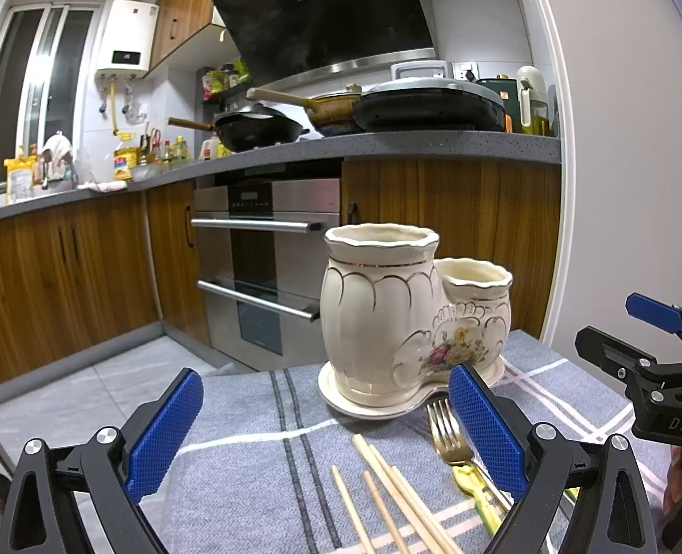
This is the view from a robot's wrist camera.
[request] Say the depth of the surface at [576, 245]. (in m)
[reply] The surface at [576, 245] is at a depth of 0.326 metres.
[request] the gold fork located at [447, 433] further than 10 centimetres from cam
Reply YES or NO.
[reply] YES
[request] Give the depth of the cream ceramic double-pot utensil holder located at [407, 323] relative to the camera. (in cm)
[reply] The camera sees the cream ceramic double-pot utensil holder located at [407, 323] at a depth of 21.0 centimetres.
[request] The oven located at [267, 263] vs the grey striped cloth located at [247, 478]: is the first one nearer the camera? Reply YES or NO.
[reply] NO
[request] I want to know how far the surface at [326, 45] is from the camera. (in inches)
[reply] From the viewpoint of this photo, the surface at [326, 45] is 36.0 inches away.
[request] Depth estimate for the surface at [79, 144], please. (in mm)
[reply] Seen from the camera, the surface at [79, 144] lies at a depth of 998 millimetres.
